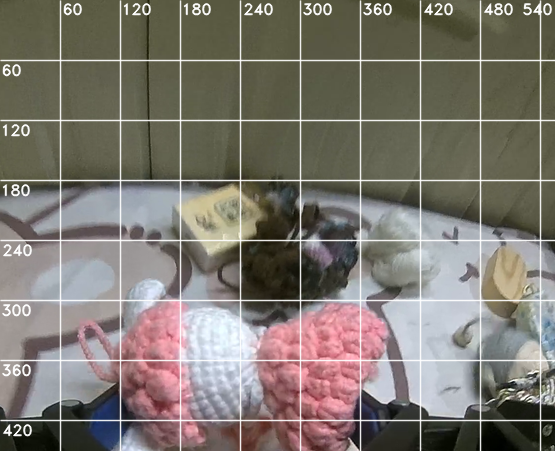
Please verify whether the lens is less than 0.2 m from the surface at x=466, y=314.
Nope
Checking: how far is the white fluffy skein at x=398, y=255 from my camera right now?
0.27 m
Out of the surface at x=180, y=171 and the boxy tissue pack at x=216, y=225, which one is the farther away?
The surface at x=180, y=171
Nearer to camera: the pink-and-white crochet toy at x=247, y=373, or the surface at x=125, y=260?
The pink-and-white crochet toy at x=247, y=373
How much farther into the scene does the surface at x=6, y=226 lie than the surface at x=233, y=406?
0.14 m
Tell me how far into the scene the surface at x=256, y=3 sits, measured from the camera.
0.22 m
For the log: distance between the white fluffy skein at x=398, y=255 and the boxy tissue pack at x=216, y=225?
0.14 m
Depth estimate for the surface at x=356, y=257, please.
0.27 m
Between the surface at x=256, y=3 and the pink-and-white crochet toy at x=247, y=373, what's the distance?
0.23 m
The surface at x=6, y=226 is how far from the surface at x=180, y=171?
0.16 m
